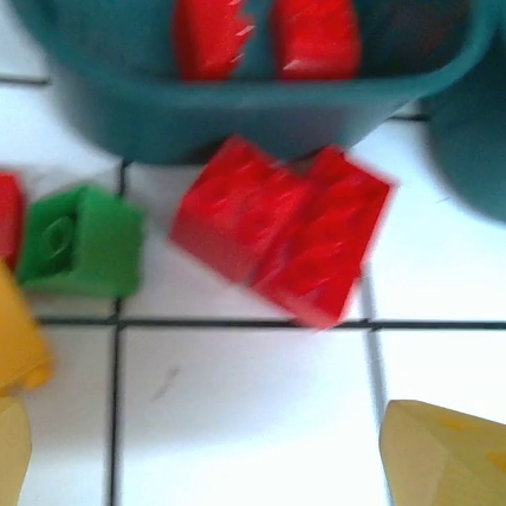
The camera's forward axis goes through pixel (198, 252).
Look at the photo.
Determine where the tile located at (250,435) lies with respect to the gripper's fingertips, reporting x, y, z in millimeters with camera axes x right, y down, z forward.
17, 31, 71
